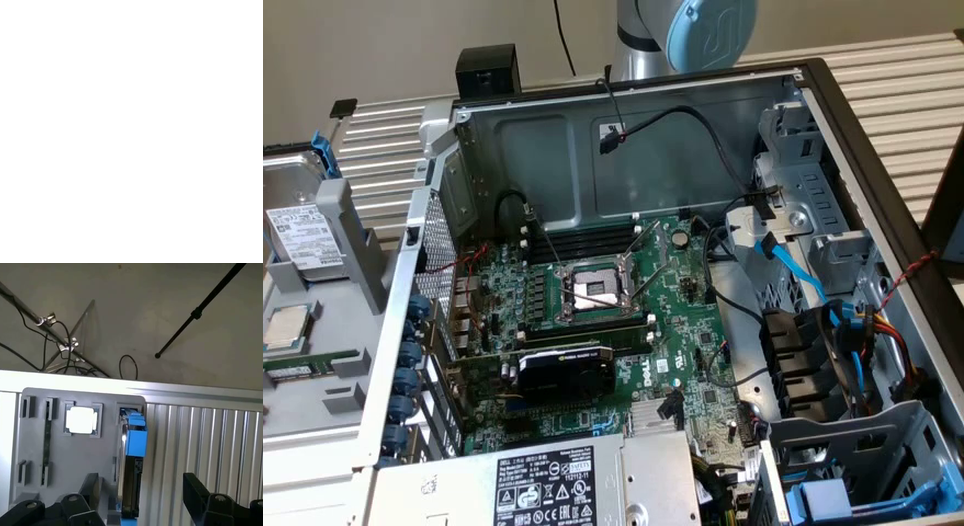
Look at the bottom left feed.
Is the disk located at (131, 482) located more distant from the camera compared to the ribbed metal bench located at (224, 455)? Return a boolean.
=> false
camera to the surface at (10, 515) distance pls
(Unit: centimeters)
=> 8.0 centimeters, roughly.
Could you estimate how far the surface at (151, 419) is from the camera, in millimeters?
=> Estimated at 377 millimeters.
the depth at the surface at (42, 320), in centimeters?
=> Looks like 53.4 centimeters.
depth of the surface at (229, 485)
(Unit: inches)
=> The camera is 15.2 inches from the surface at (229, 485).
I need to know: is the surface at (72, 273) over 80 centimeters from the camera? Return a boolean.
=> true
